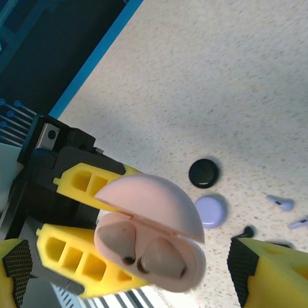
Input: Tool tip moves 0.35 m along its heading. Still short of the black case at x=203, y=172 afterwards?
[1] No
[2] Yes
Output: [1] No
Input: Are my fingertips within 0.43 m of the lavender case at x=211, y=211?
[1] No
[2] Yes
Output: [2] Yes
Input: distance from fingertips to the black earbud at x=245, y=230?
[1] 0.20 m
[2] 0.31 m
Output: [2] 0.31 m
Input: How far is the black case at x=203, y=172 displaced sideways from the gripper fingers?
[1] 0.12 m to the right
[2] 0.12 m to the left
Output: [1] 0.12 m to the right
